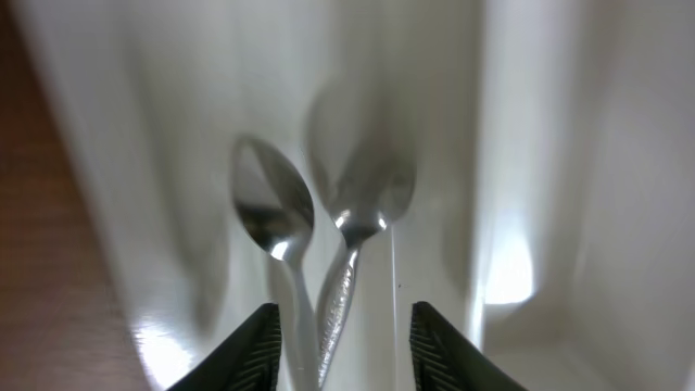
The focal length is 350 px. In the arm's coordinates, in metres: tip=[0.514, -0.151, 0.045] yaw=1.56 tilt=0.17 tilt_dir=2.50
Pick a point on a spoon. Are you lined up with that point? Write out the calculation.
Spoon: at (274, 205)
Where the gripper would land: (334, 243)
Error right in the image ≈ -0.022 m
Error up in the image ≈ 0.017 m
Image right, in the arm's axes = (cos(yaw), sin(yaw)) = (cos(1.56), sin(1.56)) = (0.011, 1.000)
Image up, in the arm's axes = (-sin(yaw), cos(yaw)) = (-1.000, 0.011)
Move = error right × image right + error up × image up = -0.022 × (0.011, 1.000) + 0.017 × (-1.000, 0.011) = (-0.017, -0.022) m
Target = tip + move = (0.514, -0.151) + (-0.017, -0.022) = (0.497, -0.173) m
Length of the move = √((-0.017)² + (-0.022)²) = 0.028 m
Lined up (within 0.02 m)? 0.028 ≥ 0.02, so no
